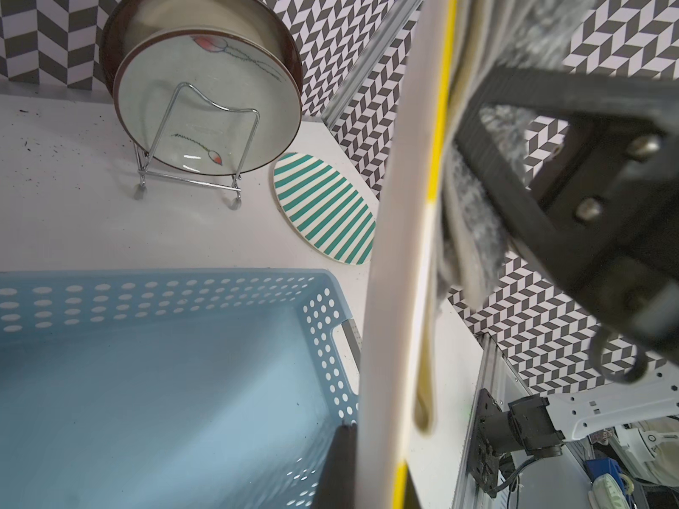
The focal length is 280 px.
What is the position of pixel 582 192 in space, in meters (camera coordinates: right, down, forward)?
(0.086, -0.021, 0.102)

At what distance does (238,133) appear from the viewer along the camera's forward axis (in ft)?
1.174

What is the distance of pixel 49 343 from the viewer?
0.762 feet

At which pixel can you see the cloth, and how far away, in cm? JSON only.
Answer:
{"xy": [475, 212], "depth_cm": 10.9}

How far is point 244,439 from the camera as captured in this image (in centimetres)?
28.9

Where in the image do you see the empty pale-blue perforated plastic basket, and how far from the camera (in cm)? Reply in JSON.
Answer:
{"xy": [135, 299], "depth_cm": 25.3}

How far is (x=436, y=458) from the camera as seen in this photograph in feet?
1.422

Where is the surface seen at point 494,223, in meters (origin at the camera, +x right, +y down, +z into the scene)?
(0.061, -0.011, 0.113)

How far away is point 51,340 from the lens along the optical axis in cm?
23.4

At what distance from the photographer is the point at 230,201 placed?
44.5cm

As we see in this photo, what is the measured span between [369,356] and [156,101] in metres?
0.343

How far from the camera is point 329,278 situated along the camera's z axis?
365mm

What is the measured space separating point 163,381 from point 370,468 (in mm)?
282

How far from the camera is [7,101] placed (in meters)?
0.310

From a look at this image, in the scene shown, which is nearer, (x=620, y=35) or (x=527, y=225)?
(x=527, y=225)

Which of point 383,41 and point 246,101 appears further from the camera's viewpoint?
point 383,41

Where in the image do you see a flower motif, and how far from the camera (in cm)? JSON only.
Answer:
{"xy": [215, 157], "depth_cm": 37.8}

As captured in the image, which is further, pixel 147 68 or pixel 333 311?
pixel 333 311

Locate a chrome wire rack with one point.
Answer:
(188, 178)

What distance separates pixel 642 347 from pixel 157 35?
365 mm

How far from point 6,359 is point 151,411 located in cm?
10.9
